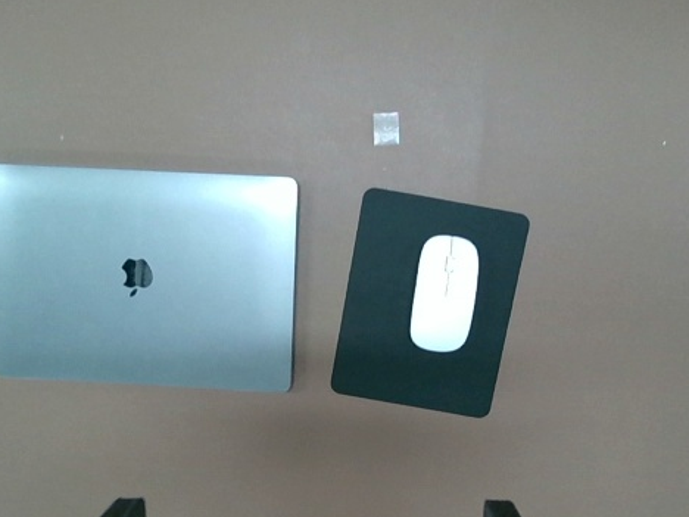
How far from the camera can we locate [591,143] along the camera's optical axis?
0.548 meters

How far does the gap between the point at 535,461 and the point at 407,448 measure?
0.132 metres

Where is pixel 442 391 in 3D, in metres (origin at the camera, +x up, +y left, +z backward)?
(-0.134, -0.099, -0.566)

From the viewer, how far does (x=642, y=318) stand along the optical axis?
21.86 inches

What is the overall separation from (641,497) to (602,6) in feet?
1.590

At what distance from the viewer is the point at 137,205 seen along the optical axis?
55.6cm

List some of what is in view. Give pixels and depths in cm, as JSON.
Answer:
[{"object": "mouse", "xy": [445, 293], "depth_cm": 56.0}]

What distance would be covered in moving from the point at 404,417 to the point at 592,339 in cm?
20.3

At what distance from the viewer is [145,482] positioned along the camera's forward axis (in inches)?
22.94

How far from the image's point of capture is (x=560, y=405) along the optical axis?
0.563m

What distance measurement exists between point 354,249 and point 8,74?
37.5 cm

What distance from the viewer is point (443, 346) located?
563mm

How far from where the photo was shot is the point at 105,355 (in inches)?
22.37

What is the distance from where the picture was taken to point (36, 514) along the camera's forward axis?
1.933ft

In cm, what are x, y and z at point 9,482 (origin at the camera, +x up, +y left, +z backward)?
(-23.7, 35.4, -58.8)
